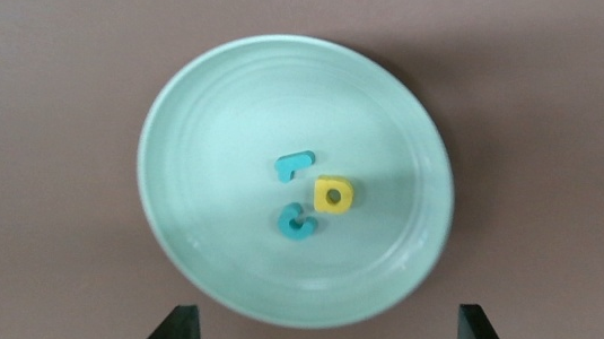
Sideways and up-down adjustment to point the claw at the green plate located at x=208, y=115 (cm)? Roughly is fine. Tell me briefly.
8 cm to the left and 7 cm up, roughly.

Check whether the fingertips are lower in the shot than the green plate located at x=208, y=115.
Yes.

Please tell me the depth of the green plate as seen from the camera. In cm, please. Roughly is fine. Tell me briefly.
Looks like 27 cm.

